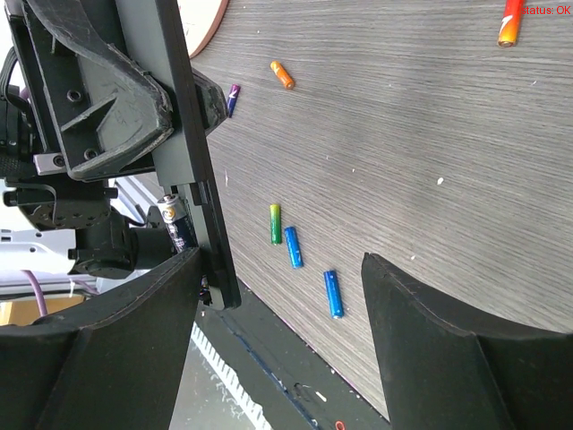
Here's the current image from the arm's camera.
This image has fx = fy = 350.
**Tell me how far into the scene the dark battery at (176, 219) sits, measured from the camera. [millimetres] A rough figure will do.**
~148 mm

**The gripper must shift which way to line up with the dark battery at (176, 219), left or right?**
Left

